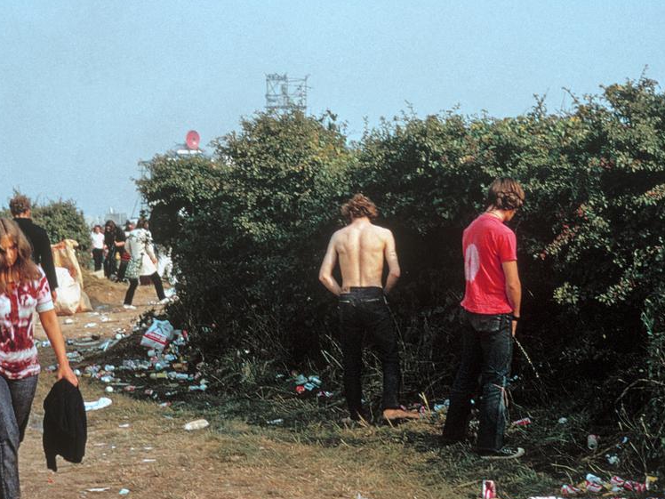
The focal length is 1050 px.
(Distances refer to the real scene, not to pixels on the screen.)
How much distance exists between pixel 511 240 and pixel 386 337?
1652mm

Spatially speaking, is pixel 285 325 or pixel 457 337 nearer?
pixel 457 337

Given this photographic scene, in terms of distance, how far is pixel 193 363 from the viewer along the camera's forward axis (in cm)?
1231

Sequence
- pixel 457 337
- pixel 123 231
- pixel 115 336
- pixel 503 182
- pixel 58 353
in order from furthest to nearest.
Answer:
pixel 123 231 > pixel 115 336 > pixel 457 337 > pixel 503 182 > pixel 58 353

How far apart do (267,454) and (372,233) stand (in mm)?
1933

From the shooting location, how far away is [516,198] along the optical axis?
7292mm

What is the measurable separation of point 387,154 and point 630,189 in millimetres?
2642

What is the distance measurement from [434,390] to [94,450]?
298 centimetres

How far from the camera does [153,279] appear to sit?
2060 centimetres

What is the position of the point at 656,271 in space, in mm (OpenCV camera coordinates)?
(2328, 159, 7492)

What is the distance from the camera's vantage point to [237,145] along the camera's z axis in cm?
1262

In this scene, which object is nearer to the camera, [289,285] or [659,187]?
[659,187]

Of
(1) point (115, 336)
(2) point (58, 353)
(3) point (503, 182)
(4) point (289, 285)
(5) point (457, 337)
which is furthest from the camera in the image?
(1) point (115, 336)

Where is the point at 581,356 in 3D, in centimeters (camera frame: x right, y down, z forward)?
(191, 82, 798)

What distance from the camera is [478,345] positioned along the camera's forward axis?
7449mm

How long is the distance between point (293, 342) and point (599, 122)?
4297 millimetres

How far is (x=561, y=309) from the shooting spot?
8.33 m

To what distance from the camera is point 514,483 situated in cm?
664

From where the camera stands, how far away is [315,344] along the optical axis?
1083cm

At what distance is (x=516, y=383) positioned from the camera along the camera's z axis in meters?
8.65

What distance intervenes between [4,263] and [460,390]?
3.32 m

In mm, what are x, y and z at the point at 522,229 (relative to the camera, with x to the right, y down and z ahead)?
(1546, -167, 8525)

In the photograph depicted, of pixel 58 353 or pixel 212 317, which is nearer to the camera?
pixel 58 353
